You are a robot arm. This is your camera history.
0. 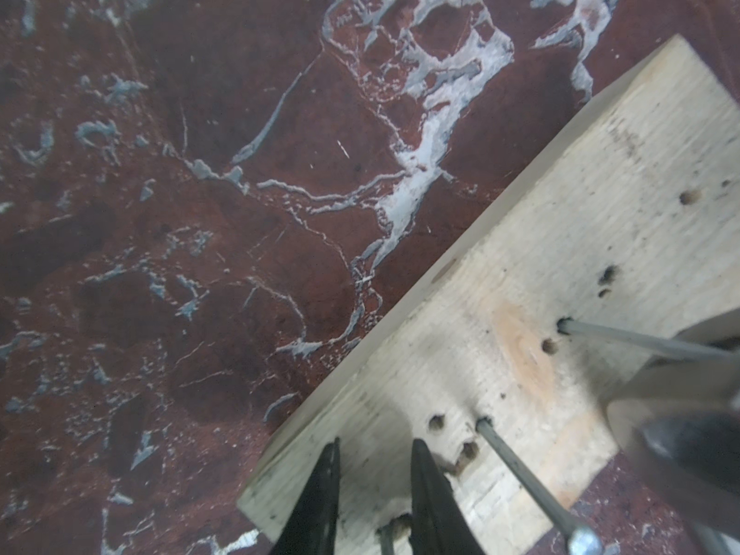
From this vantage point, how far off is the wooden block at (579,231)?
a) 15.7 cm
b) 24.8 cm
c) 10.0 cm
c)
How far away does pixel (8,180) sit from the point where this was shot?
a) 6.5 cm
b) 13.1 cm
b)
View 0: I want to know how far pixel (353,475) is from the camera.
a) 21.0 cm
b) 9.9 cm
b)
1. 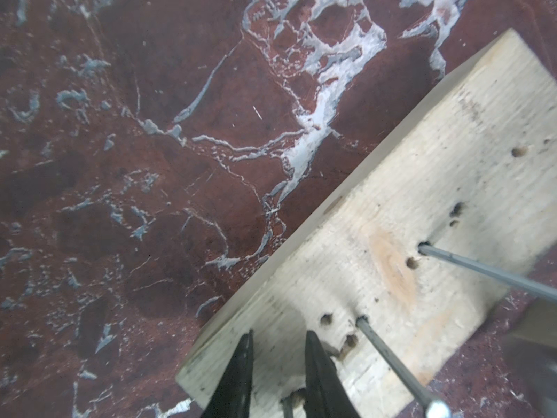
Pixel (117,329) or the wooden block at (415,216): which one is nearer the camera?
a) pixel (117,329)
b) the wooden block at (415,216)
b)
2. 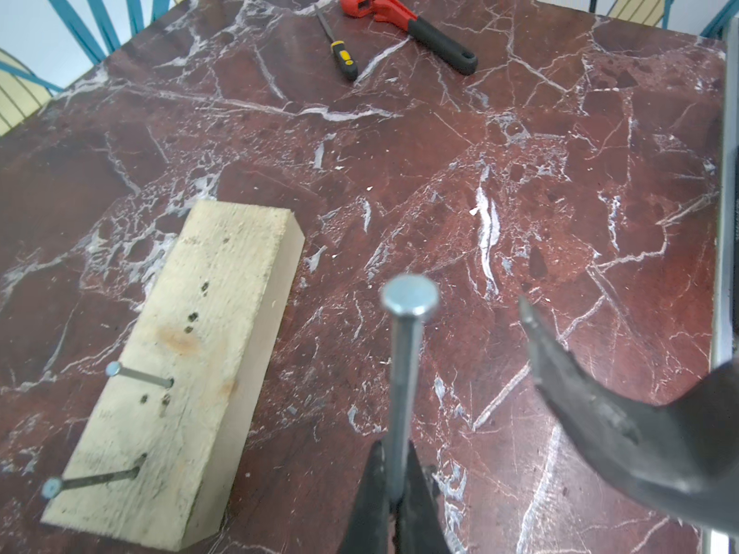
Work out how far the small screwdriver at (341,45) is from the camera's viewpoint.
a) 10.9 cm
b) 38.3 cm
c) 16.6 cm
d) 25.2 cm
b)
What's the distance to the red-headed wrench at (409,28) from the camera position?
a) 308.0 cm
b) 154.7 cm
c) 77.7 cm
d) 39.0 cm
d)
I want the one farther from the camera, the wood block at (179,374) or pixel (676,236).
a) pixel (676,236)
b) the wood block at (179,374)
a)
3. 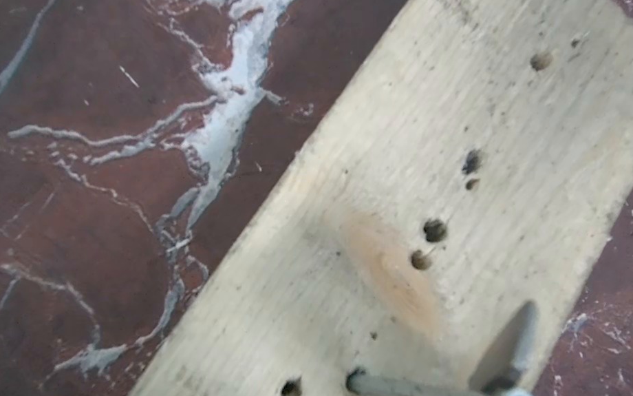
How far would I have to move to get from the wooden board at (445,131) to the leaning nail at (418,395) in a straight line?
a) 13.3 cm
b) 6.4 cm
b)
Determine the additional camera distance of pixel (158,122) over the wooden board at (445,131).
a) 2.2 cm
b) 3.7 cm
a)
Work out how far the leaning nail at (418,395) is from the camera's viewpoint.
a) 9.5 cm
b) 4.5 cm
a)
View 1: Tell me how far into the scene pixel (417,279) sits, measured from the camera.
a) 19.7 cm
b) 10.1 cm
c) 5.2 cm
b)
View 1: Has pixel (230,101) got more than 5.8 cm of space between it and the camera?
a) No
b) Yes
b)
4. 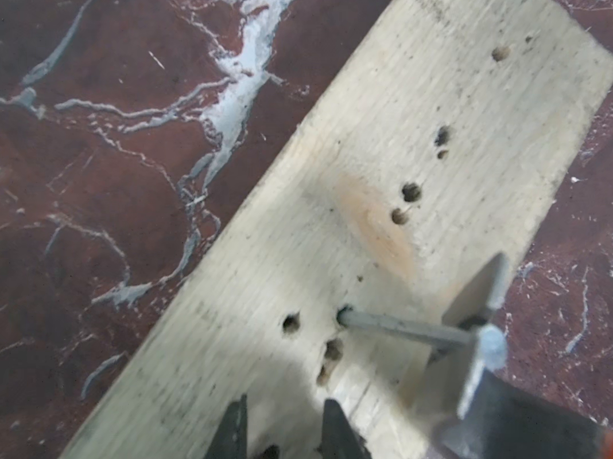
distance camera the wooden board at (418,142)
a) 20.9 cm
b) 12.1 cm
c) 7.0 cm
b)
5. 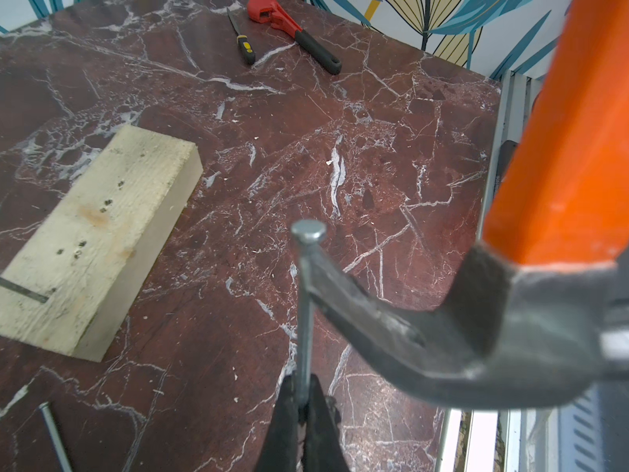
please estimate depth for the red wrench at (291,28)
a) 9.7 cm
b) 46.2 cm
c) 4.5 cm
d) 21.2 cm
b)
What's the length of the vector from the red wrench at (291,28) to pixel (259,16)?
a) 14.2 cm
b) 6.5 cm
b)
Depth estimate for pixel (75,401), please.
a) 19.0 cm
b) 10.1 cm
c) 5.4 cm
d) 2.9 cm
a)
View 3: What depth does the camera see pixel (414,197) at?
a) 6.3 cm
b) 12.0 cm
b)
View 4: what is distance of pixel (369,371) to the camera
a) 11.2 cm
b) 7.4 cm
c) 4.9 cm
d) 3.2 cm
a)
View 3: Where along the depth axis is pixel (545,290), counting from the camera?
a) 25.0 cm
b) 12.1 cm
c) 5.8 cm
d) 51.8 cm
b)
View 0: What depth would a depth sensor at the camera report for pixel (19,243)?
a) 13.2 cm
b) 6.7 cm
a)
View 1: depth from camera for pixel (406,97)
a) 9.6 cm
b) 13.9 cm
b)
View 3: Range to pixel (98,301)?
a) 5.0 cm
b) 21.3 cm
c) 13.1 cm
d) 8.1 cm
c)
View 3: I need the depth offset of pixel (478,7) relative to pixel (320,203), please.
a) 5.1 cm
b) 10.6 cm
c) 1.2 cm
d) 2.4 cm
d)
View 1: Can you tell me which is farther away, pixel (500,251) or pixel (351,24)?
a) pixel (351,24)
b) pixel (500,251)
a)
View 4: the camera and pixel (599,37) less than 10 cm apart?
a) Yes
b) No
b)
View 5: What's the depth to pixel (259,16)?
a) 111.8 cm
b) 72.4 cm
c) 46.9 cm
c)
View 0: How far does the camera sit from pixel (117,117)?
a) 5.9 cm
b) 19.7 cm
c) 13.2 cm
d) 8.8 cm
c)
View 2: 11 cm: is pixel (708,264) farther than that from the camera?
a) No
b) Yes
b)
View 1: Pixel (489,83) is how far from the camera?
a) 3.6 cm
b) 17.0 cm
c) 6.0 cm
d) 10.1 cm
d)
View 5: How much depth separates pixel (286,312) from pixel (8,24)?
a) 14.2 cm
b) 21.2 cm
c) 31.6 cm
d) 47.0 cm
a)
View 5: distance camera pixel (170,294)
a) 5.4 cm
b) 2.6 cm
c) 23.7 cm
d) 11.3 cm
c)
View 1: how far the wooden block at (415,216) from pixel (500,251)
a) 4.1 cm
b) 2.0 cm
a)
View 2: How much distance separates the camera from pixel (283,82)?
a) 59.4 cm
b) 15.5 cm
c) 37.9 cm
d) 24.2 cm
c)
